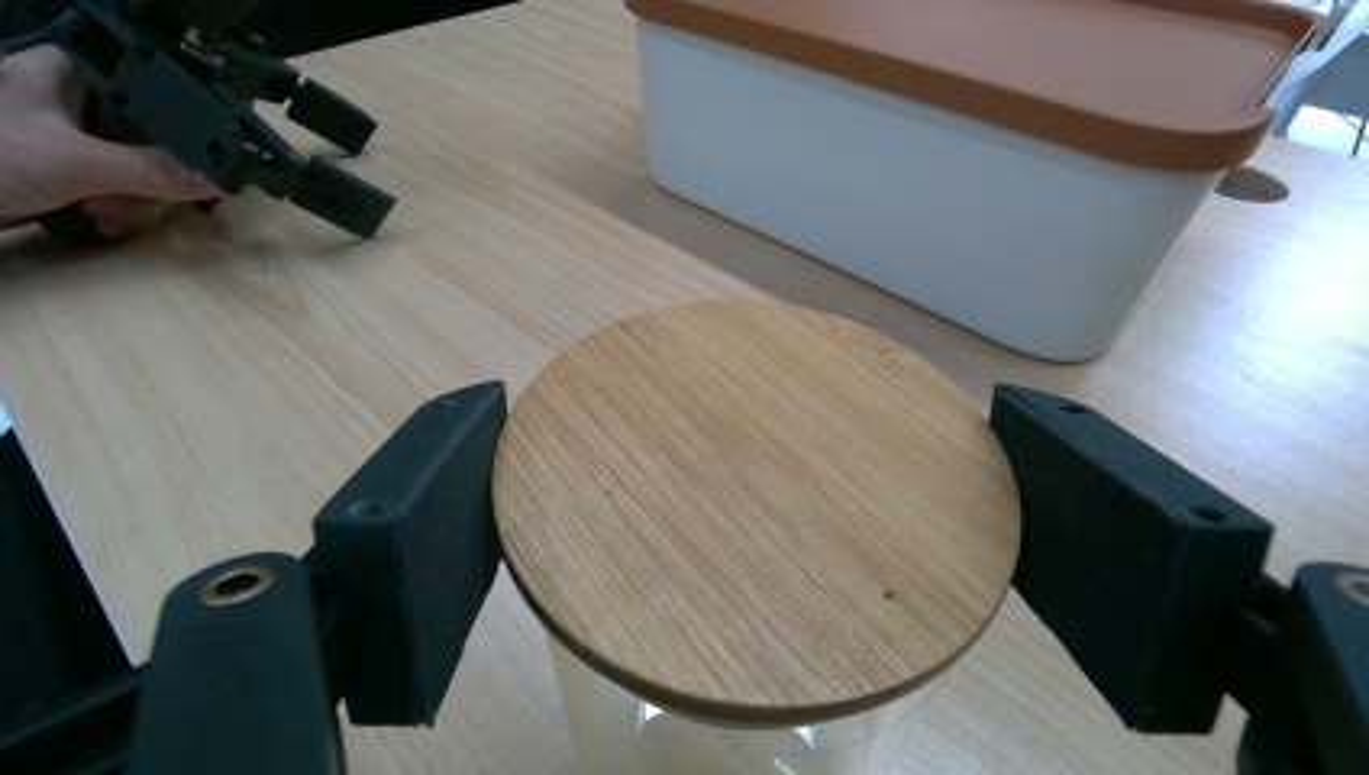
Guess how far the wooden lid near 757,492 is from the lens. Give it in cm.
7.5 cm

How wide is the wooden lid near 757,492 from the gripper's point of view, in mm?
55 mm

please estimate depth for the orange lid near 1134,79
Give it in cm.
24.7 cm

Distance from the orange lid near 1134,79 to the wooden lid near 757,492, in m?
0.260 m

